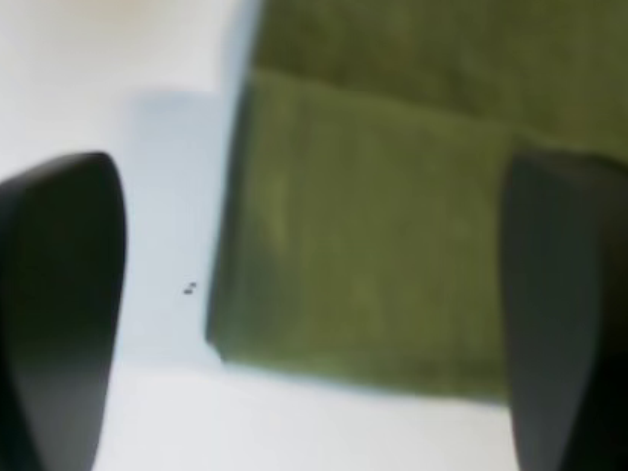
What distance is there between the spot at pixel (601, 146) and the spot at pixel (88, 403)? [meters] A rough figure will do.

roughly 0.13 m

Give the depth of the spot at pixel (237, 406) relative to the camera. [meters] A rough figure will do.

It's roughly 0.17 m from the lens.

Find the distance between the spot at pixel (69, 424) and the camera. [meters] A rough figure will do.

0.10 m or so.

